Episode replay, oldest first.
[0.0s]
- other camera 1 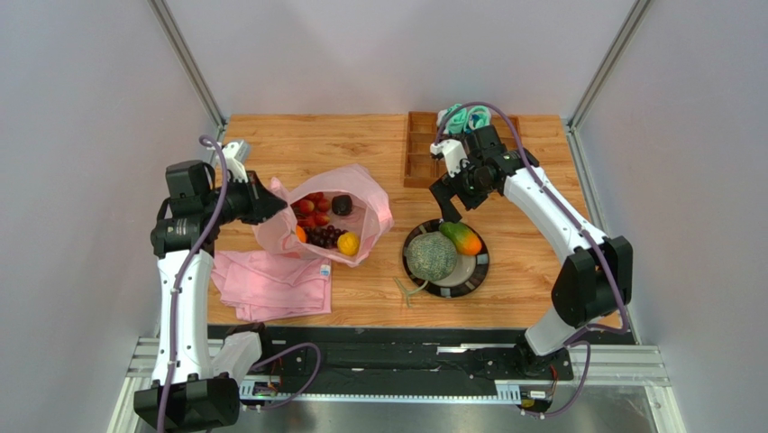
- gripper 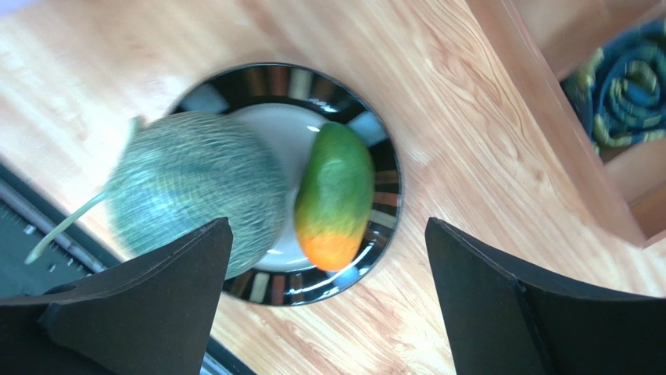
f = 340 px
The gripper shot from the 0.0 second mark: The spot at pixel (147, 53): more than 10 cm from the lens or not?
yes
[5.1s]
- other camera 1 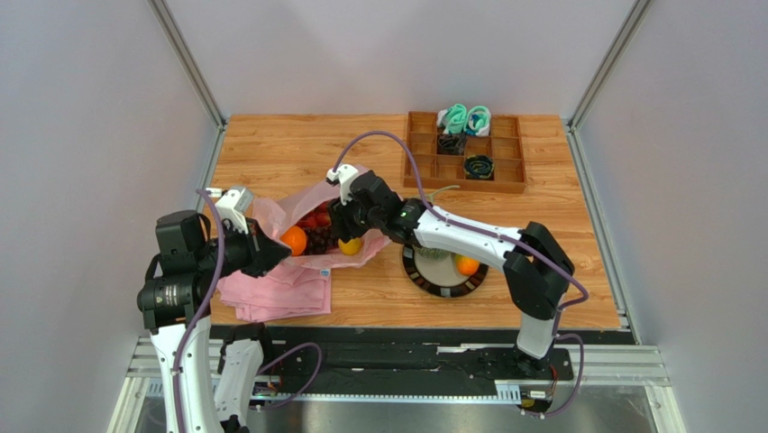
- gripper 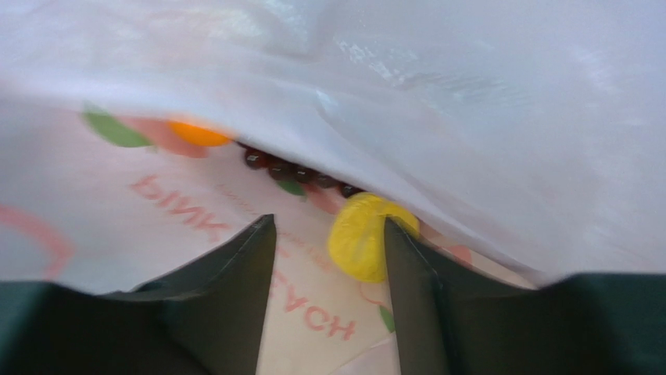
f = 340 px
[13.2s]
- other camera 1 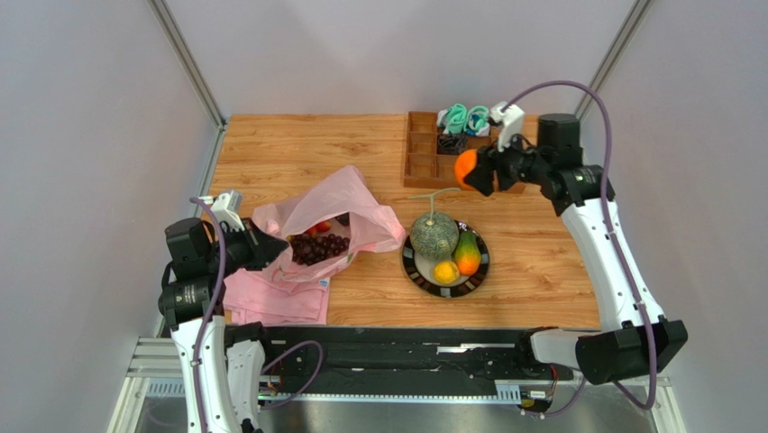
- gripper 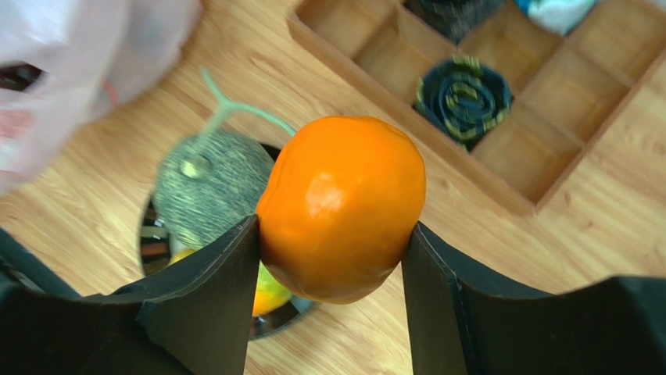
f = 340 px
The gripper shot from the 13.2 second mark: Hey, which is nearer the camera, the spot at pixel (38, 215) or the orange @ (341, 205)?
the orange @ (341, 205)
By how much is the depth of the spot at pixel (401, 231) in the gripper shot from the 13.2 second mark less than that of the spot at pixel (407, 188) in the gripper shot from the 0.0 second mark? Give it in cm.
19.6 cm
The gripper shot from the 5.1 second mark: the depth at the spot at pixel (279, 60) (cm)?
approximately 29.7 cm
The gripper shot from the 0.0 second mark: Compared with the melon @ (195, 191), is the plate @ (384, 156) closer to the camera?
no
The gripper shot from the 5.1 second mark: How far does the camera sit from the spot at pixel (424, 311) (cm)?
approximately 8.2 cm
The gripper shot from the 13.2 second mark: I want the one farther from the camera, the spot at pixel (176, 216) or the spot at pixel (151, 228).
the spot at pixel (151, 228)
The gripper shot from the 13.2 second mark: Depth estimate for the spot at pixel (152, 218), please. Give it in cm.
approximately 38.2 cm
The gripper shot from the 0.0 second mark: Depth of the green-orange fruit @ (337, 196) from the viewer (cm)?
approximately 24.7 cm
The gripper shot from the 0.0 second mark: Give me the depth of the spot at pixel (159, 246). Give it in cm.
approximately 19.7 cm
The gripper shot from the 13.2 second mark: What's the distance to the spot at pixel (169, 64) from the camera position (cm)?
approximately 40.0 cm
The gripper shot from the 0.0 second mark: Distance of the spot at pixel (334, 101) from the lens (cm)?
approximately 27.8 cm
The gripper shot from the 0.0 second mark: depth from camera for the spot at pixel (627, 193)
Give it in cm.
approximately 31.8 cm
